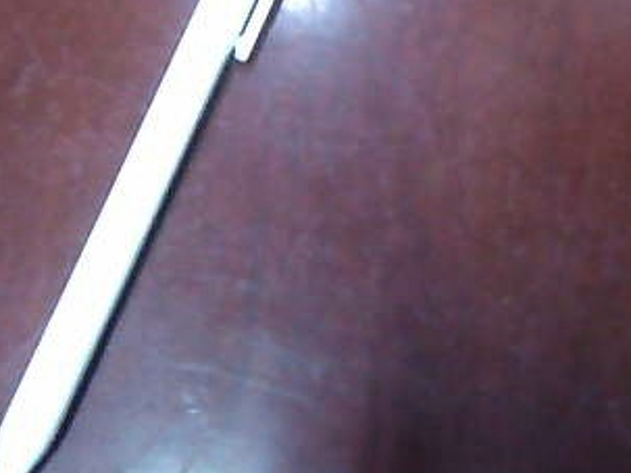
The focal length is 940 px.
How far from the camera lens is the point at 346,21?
0.219m

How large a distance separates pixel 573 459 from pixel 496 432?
1.7cm

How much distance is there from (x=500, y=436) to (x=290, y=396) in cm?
4.4

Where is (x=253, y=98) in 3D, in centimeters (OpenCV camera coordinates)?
(-1.4, -3.1, 21.5)

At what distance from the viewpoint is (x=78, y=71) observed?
0.218m

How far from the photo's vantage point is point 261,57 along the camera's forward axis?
0.714ft

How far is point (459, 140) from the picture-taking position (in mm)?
210

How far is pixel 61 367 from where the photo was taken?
0.193m

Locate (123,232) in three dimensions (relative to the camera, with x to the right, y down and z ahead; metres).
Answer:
(-0.039, -0.001, 0.200)

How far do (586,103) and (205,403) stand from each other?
107 millimetres

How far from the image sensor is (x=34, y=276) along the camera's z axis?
0.673ft

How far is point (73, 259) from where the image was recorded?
0.205 metres

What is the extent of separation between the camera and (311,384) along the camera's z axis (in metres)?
0.196

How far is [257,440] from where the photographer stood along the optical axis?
0.193 metres

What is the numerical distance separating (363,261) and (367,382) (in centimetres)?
2.6

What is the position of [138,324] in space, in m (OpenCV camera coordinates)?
(-0.037, 0.018, 0.201)

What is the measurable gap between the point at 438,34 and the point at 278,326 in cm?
7.7
